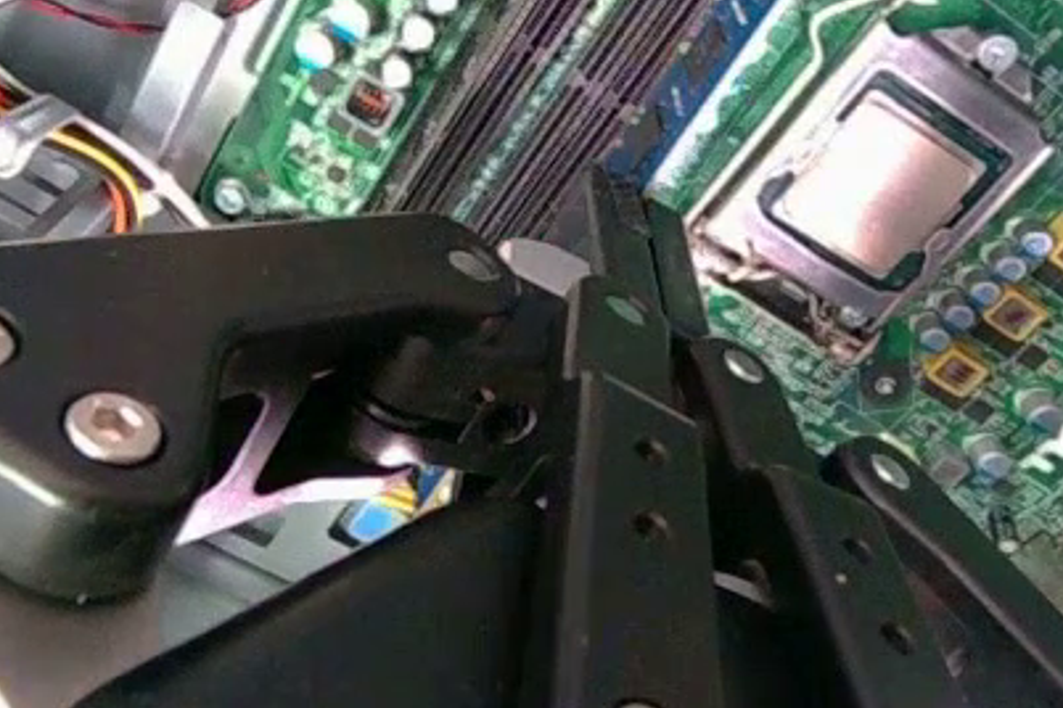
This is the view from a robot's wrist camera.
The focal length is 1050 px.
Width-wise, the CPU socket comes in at 0.07m.
